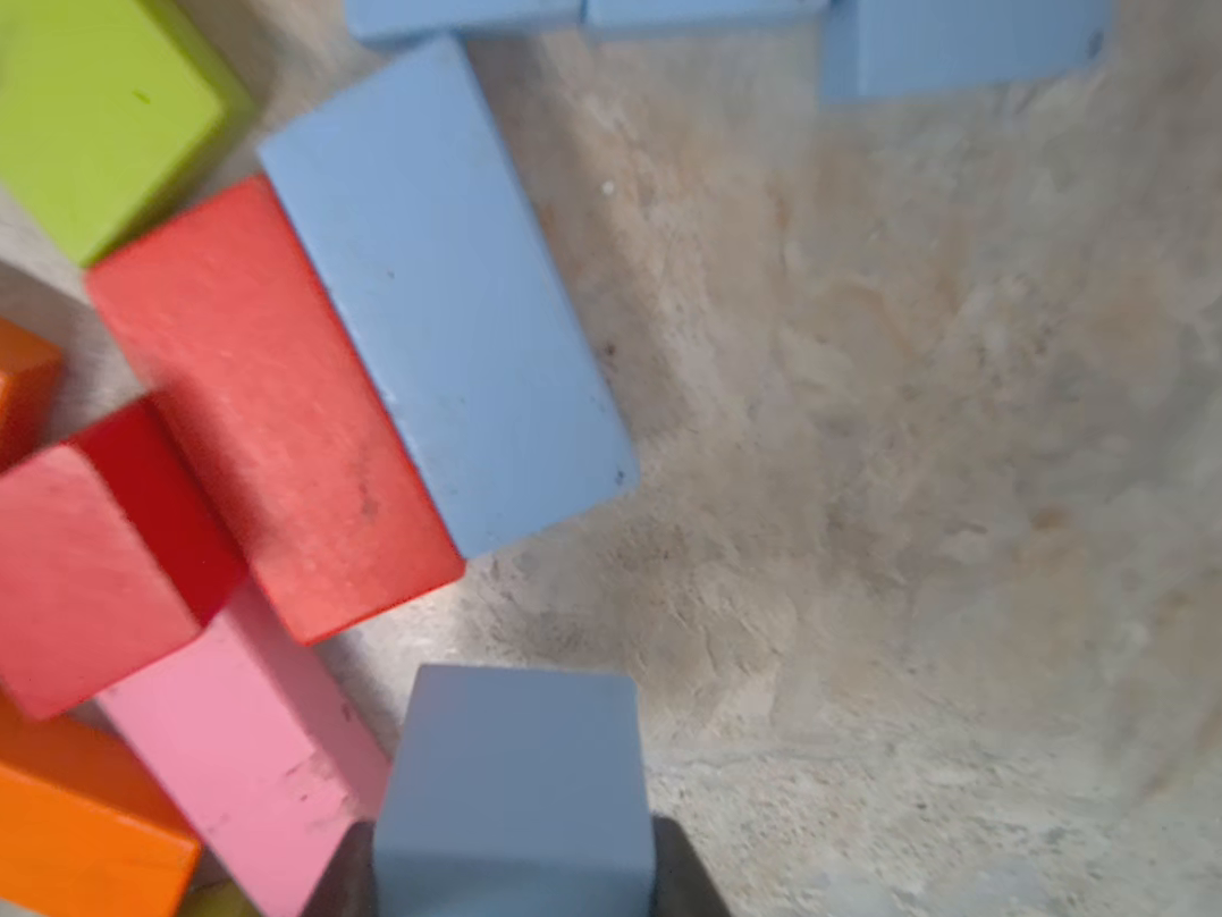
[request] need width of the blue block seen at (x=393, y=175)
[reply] The blue block seen at (x=393, y=175) is roughly 1.1 in across.
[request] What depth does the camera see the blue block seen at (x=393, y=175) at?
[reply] The blue block seen at (x=393, y=175) lies at roughly 3.9 in from the camera.
